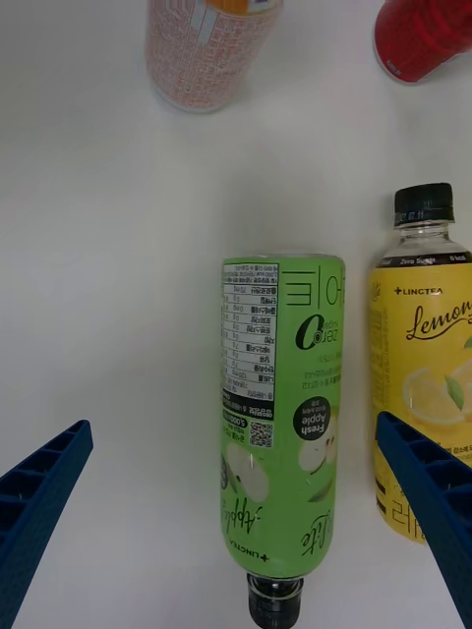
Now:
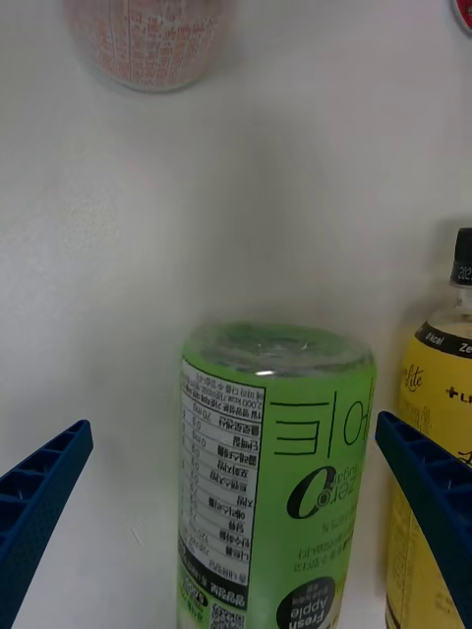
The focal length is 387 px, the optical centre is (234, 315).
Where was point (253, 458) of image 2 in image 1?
[273, 309]
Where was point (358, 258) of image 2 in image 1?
[332, 219]
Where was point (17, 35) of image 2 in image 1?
[119, 84]
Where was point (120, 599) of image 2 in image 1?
[174, 477]
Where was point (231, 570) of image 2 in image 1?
[262, 392]
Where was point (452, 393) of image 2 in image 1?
[398, 291]
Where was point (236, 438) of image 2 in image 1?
[262, 298]
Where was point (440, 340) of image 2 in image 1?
[389, 262]
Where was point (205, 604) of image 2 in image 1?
[245, 426]
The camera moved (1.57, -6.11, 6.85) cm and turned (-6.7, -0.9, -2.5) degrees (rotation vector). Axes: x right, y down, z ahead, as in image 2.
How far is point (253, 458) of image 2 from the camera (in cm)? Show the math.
Same point in image 1: (273, 309)
Lens distortion: small
Without the rotation = (273, 309) rotated by (6.7, 0.9, 2.5) degrees = (281, 265)
Parallax in y = 265 - 458 = -193 px
Pixels from centre = 265 - 315 = -50 px
Depth = (focal length * move down - pixels from centre * move ahead) / parallax = (387 * (-6.11) - (-50) * 6.85) / (-193) = (-2364.57 - (-342.5)) / (-193) = -2022.07 / (-193) = 10.5 cm
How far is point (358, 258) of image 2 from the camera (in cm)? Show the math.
Same point in image 1: (332, 219)
Lens distortion: small
Without the rotation = (332, 219) rotated by (6.7, 0.9, 2.5) degrees = (347, 174)
Parallax in y = 174 - 258 = -84 px
Pixels from centre = 174 - 315 = -141 px
Depth = (focal length * move down - pixels from centre * move ahead) / parallax = (387 * (-6.11) - (-141) * 6.85) / (-84) = (-2364.57 - (-965.85)) / (-84) = -1398.72 / (-84) = 16.7 cm
